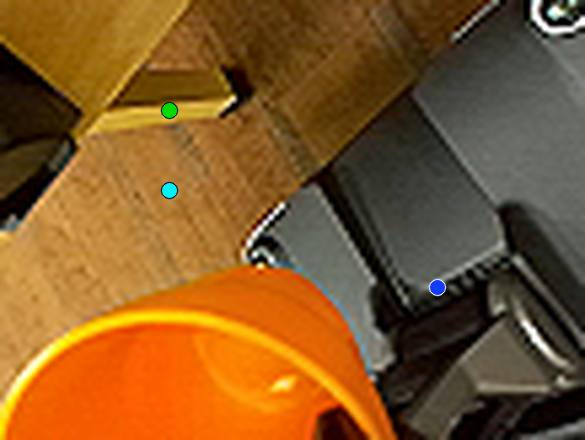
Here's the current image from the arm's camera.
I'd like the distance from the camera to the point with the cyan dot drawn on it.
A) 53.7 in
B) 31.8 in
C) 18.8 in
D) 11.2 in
A
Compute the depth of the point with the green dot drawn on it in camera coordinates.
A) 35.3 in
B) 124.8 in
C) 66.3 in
A
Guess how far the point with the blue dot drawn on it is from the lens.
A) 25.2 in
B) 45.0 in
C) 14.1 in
A
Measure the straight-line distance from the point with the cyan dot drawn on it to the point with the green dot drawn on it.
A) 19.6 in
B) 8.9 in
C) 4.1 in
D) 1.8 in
A
